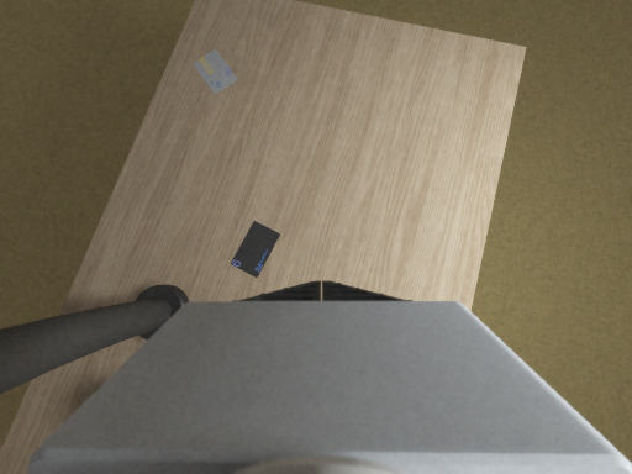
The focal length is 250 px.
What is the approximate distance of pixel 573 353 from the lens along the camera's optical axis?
1.17 metres

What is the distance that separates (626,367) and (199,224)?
189.3 cm

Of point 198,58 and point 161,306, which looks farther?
point 198,58

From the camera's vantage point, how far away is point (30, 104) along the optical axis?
1542 mm

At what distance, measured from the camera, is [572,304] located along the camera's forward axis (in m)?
1.21

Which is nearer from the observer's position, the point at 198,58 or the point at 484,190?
the point at 484,190

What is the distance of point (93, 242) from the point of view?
17.81 inches

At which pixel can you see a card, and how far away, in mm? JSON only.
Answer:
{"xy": [256, 248], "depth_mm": 435}

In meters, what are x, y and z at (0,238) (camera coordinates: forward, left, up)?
(1.413, 1.781, -0.010)

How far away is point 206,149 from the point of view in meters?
0.47

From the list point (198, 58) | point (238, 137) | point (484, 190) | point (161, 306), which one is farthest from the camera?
point (198, 58)

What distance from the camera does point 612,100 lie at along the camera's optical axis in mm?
1355

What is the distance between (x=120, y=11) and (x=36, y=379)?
7.286ft

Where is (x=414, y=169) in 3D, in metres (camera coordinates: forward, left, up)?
(0.443, -0.174, 0.119)

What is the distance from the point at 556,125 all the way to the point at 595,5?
2.663 ft

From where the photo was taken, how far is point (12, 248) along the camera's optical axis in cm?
140.0

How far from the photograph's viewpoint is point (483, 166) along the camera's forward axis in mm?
438

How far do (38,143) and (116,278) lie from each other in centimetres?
179.3
